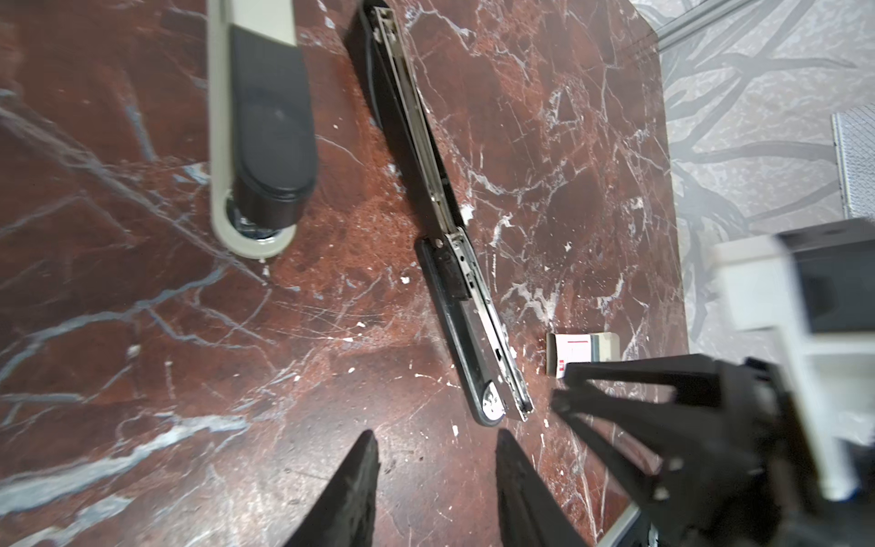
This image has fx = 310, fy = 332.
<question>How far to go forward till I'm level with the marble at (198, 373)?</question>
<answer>48 millimetres.</answer>
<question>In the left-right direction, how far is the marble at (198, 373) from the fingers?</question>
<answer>109 millimetres to the left.</answer>
